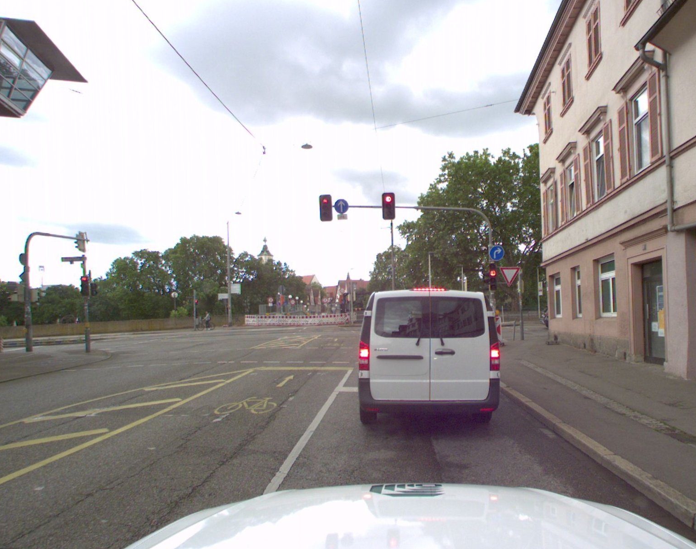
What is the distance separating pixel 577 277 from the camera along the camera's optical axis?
15.1m

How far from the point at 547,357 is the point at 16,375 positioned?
613 inches

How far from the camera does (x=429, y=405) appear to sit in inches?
207

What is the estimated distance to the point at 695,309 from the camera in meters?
8.14

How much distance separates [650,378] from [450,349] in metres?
5.86

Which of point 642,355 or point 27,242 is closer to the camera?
point 642,355

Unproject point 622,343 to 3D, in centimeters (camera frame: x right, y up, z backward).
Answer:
(747, -183, -1102)

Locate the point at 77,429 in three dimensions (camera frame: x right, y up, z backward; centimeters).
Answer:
(-365, -213, -640)

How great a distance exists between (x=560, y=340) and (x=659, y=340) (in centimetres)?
624

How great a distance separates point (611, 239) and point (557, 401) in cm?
733

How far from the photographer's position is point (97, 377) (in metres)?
11.9

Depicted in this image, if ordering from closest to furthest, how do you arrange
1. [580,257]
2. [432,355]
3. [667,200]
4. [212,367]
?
[432,355]
[667,200]
[212,367]
[580,257]

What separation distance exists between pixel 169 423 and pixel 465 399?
13.7 ft

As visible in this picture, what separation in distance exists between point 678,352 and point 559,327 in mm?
8397

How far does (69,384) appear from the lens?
431 inches

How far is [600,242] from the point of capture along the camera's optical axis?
12548 millimetres

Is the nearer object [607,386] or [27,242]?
[607,386]

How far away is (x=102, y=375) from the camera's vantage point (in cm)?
1234

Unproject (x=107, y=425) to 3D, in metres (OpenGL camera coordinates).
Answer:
(-3.32, -2.13, -6.50)

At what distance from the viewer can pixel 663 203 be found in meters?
8.94

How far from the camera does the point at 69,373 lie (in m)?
13.7

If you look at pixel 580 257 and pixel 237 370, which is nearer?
pixel 237 370

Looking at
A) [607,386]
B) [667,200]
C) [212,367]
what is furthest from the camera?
[212,367]
